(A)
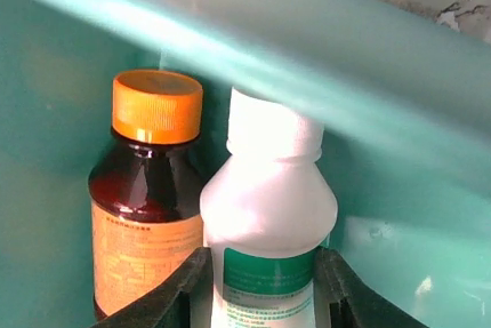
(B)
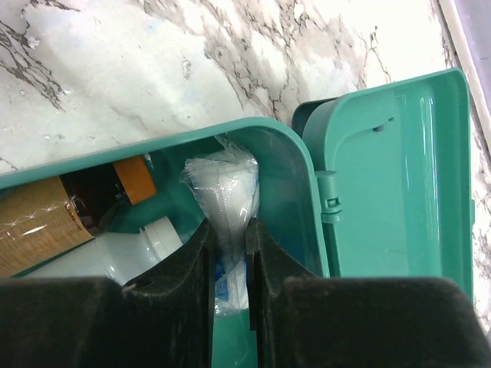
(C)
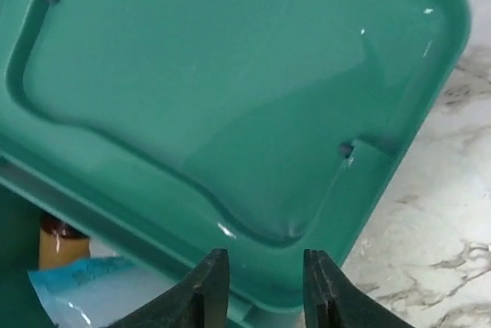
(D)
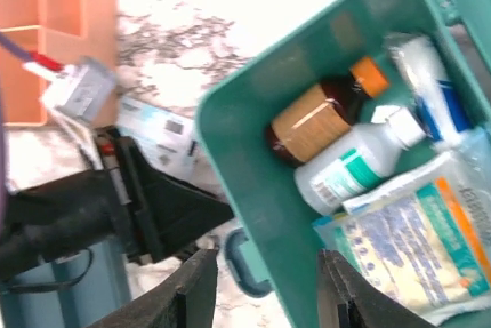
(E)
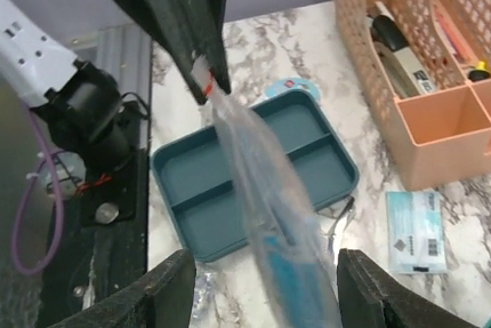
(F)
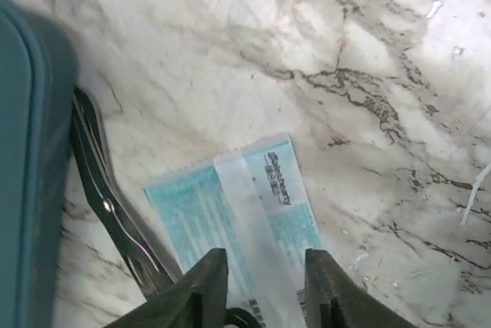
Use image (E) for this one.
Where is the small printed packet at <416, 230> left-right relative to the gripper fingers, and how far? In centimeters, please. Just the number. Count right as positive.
15.2
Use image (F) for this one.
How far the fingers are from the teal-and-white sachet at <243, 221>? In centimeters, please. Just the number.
3.5
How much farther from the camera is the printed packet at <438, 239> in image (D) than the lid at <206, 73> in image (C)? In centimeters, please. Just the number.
7.5
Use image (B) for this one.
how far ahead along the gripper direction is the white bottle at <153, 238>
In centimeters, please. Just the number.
0.9
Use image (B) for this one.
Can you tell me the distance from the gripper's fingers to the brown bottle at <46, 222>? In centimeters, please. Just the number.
9.1
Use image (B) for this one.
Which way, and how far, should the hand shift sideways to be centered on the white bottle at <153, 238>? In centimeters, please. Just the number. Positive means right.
-4.8
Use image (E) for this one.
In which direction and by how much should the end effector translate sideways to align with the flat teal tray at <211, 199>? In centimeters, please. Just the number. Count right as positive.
-7.9
